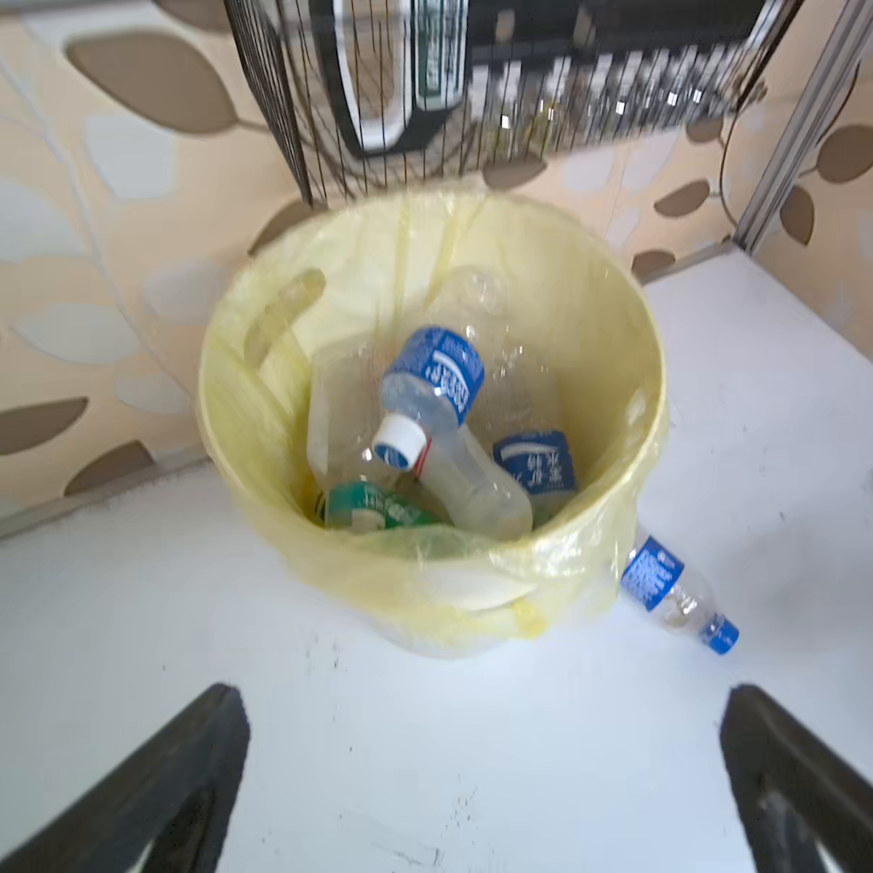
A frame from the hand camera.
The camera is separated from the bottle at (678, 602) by 44 cm.
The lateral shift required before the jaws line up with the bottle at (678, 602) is 17 cm right.
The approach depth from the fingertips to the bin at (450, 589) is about 11 cm.
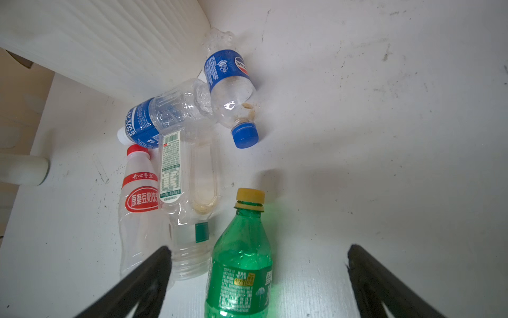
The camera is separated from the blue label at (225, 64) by 22 cm.
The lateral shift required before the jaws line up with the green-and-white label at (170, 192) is 10 cm left.
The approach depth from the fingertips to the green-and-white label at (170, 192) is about 10 cm.
